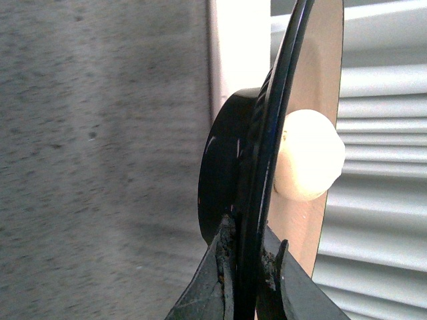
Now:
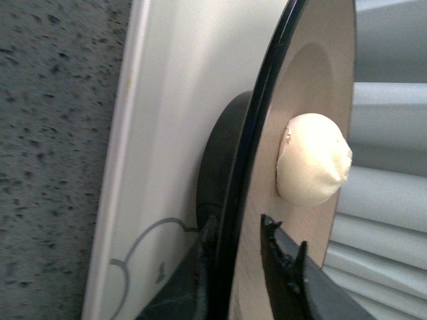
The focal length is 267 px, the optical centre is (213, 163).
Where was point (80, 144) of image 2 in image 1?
[203, 68]
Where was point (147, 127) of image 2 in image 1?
[216, 59]
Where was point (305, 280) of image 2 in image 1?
on the gripper
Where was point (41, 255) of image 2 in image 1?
[201, 104]
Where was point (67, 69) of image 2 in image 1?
[199, 43]
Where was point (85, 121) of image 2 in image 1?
[203, 60]
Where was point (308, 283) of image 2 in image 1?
on the gripper
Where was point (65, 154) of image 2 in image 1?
[201, 71]
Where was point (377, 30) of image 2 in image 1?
out of view
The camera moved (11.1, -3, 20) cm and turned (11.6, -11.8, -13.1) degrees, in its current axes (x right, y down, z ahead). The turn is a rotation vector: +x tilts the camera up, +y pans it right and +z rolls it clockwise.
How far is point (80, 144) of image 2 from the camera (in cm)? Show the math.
In image 1: (203, 68)
Lens distortion: small
With the camera's turn undone = (203, 68) rotated by (-11.6, 11.8, 13.1) degrees = (273, 130)
Disparity in x = 273 - 80 = 193 px
Pixels from centre = 273 - 213 = 60 px
Depth = (focal length × move right - pixels from centre × move ahead) / disparity = (267 × 11.1 - 60 × 20) / 193 = (2963.7 - 1200) / 193 = 1763.7 / 193 = 9.1 cm
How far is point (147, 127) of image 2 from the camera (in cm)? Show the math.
In image 1: (216, 59)
Lens distortion: small
With the camera's turn undone = (216, 59) rotated by (-11.6, 11.8, 13.1) degrees = (287, 124)
Disparity in x = 287 - 147 = 140 px
Pixels from centre = 287 - 213 = 74 px
Depth = (focal length × move right - pixels from centre × move ahead) / disparity = (267 × 11.1 - 74 × 20) / 140 = (2963.7 - 1480) / 140 = 1483.7 / 140 = 10.6 cm
